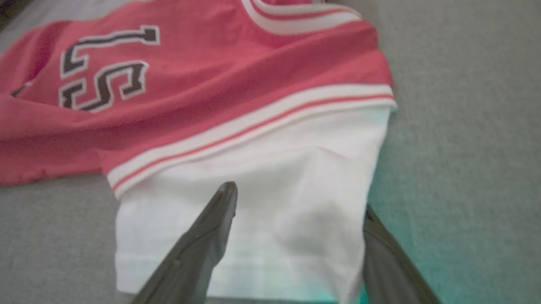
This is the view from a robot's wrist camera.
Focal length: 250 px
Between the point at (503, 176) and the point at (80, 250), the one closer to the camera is the point at (503, 176).
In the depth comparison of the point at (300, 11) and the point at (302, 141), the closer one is the point at (302, 141).
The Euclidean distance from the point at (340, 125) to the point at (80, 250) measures 6.2 inches.
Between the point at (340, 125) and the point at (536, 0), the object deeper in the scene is the point at (536, 0).
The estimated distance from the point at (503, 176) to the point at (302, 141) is 3.7 inches.
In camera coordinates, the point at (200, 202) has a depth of 5.2 inches.
